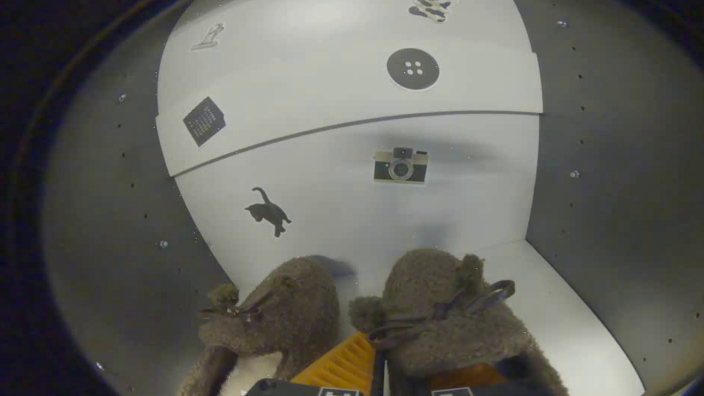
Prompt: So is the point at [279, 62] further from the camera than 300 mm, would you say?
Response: Nope.

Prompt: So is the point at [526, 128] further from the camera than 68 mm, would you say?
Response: Yep.

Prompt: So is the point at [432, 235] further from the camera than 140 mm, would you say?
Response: Yep.

